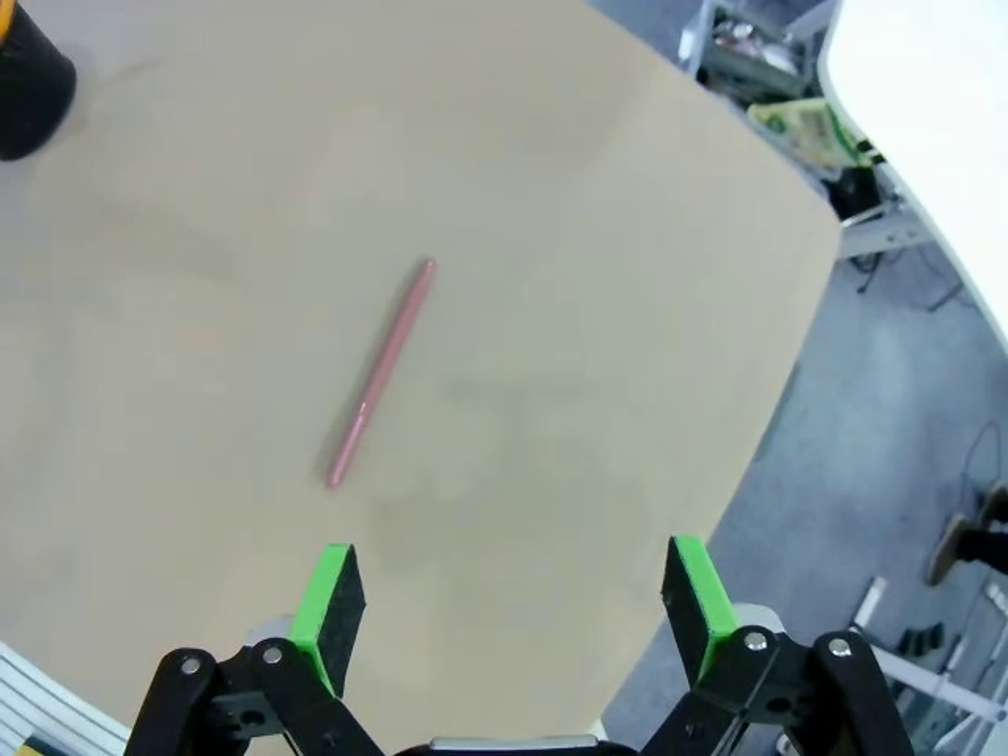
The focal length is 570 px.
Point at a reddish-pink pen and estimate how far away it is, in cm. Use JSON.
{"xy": [421, 284], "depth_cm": 32.0}
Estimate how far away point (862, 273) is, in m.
1.577
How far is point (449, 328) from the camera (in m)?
0.328
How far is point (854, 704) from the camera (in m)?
0.071
